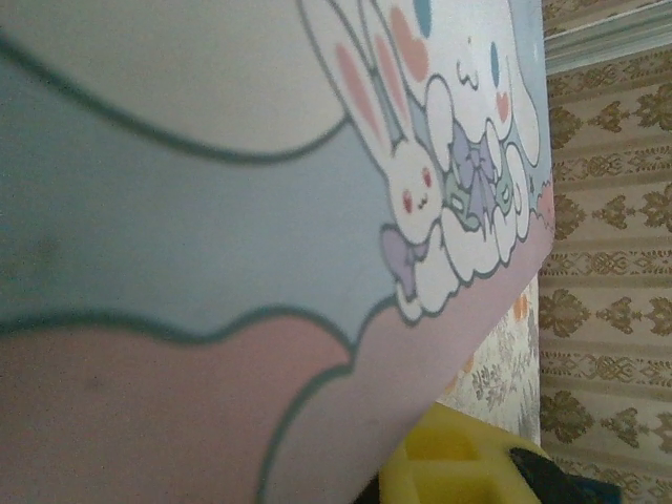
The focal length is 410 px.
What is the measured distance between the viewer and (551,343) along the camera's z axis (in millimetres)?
579

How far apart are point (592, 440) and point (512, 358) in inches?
9.63

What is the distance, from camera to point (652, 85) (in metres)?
0.564

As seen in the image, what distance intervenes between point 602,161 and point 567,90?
129 millimetres

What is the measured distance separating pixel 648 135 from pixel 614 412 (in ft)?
1.231

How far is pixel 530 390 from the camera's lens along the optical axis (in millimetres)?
480

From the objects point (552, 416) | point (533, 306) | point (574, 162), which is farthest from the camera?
point (574, 162)

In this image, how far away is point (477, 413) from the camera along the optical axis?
11.99 inches

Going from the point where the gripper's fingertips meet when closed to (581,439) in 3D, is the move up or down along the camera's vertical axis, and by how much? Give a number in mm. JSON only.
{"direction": "down", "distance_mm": 214}

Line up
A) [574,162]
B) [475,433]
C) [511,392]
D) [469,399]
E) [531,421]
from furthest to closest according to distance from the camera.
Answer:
[574,162] > [531,421] > [511,392] > [469,399] > [475,433]

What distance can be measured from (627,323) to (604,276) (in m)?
0.067

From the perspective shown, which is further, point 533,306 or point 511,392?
point 533,306

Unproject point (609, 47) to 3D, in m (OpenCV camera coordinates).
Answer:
(0.393, -0.298, 0.589)

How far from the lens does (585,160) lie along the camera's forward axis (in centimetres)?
59.6

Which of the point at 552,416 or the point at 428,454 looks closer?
the point at 428,454

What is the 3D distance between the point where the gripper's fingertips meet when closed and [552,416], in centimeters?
58.6

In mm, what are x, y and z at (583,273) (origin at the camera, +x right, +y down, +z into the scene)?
(344, 29, 572)

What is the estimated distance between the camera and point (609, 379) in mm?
533

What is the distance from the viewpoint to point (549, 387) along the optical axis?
1.874 feet

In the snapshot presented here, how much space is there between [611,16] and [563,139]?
0.173 metres

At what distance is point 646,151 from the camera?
0.555 metres

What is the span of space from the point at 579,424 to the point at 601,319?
144mm

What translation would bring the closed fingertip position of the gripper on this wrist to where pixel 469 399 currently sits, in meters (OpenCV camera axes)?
(0.091, 0.070, 0.196)

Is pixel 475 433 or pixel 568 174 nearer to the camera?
pixel 475 433

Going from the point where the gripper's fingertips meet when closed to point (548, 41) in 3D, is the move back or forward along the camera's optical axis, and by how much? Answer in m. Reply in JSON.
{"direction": "forward", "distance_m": 0.526}

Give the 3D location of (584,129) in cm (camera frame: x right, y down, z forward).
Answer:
(36.5, -18.3, 60.4)

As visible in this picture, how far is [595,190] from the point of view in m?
0.581
